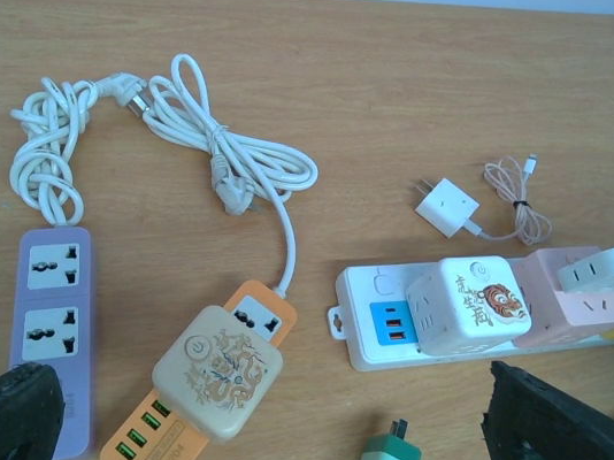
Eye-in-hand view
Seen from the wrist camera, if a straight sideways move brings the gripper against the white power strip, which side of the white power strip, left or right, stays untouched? Right.
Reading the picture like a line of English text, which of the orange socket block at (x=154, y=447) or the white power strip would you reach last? The white power strip.
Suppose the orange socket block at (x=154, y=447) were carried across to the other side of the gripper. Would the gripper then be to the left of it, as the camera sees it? Yes.
